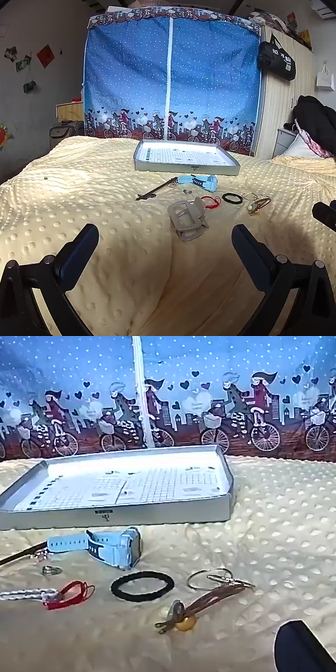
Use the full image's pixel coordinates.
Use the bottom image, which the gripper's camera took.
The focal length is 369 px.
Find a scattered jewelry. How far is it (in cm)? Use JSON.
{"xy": [144, 586], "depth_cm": 34.6}
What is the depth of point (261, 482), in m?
0.524
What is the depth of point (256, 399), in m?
1.076
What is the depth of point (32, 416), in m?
1.387
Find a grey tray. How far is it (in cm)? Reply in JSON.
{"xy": [113, 516], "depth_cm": 48.3}
